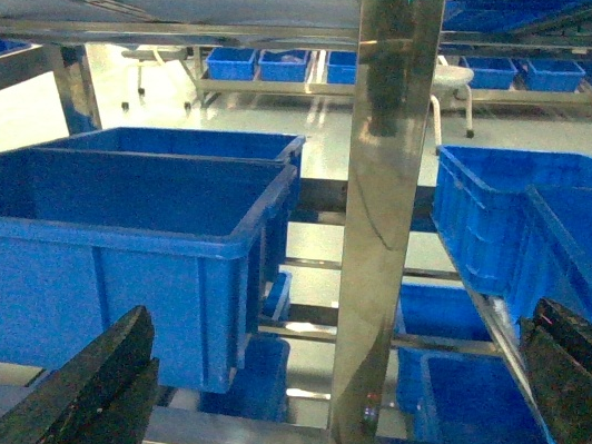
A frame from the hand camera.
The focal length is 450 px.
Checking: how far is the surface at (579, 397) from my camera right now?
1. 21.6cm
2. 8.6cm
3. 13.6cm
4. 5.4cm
2
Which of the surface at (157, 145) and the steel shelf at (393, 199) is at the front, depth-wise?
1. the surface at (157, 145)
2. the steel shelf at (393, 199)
2
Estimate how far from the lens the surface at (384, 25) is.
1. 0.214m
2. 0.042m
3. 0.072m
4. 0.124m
1
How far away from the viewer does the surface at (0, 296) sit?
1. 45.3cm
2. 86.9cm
1
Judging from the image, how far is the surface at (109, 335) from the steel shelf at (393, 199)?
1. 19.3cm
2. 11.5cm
1
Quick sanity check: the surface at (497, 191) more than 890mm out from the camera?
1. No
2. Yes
1
